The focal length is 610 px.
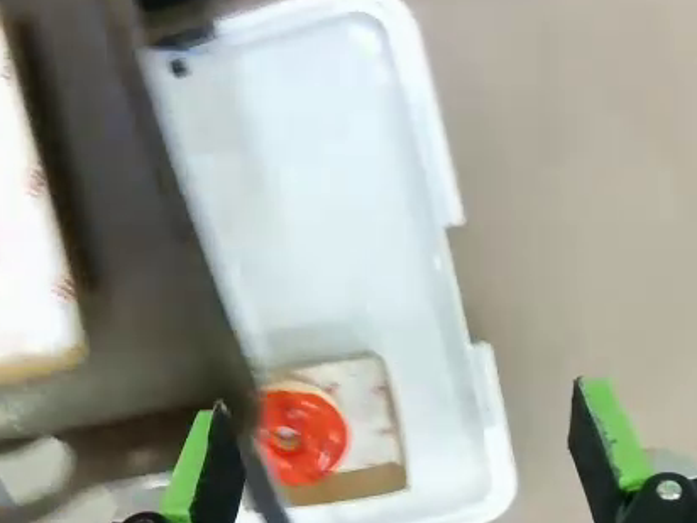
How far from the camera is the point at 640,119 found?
42.1 centimetres

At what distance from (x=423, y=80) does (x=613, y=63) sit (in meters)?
0.150

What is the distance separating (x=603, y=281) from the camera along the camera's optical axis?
0.462 m

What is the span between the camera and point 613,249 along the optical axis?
1.489ft

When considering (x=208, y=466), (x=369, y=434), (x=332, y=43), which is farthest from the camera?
(x=369, y=434)

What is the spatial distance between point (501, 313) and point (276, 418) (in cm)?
19.2

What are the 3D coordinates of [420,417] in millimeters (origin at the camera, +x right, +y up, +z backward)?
(59, -128, -490)

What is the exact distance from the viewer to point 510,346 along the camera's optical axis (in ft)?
1.570

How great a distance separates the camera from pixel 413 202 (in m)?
0.435

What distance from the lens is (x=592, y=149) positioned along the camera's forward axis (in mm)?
429

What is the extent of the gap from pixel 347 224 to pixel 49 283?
0.870 feet

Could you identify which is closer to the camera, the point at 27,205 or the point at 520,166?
the point at 27,205

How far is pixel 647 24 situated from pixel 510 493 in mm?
399

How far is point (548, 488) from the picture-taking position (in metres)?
0.526

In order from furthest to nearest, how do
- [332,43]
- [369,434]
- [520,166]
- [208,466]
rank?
[369,434] > [520,166] > [332,43] > [208,466]

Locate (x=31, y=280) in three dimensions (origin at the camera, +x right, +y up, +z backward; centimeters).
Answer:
(-11.2, -0.8, -19.8)

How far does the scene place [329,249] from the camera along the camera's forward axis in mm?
446

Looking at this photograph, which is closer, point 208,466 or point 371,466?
point 208,466

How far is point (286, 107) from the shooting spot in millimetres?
412

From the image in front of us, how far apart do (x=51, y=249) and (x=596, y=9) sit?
39.2 centimetres

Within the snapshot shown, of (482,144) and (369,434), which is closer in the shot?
(482,144)

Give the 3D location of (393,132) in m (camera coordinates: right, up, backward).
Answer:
(0.031, 0.089, -0.419)

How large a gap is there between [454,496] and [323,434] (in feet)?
0.461
